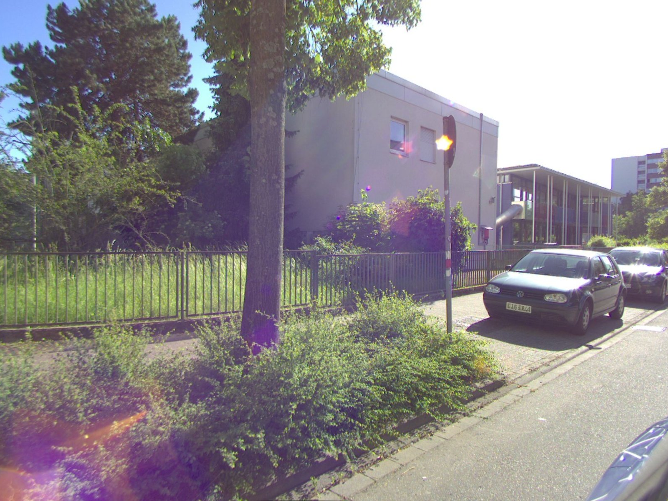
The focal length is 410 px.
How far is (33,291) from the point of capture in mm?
6296

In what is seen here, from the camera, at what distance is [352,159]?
16.2m

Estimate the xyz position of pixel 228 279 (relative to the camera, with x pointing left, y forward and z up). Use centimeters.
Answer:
(209, 811, -55)

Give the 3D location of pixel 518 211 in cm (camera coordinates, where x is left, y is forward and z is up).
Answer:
(-1402, 3279, 292)

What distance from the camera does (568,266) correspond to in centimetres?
1013

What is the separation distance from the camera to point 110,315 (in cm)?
630

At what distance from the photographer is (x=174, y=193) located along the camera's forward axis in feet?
27.3

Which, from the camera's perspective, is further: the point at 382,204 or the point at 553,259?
the point at 382,204

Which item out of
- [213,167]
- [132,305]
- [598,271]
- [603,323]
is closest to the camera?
[132,305]

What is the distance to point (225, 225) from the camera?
13717 millimetres

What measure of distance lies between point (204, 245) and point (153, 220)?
6.15 feet

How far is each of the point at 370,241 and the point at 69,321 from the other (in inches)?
370

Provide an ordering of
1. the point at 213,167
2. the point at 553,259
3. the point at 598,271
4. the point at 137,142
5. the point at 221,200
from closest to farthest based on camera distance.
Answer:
1. the point at 137,142
2. the point at 598,271
3. the point at 553,259
4. the point at 221,200
5. the point at 213,167

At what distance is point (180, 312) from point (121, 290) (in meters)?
1.22

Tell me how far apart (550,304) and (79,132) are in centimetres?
854

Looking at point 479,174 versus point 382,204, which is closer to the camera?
point 382,204

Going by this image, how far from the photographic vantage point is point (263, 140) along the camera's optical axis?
3.36 m

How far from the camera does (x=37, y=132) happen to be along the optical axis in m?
8.05

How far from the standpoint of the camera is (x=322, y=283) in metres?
8.26

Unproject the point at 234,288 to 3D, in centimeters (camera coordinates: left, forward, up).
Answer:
(170, 696, -62)

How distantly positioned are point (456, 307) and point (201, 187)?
10.4 m

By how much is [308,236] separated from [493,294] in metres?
10.1

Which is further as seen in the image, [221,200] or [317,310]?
[221,200]
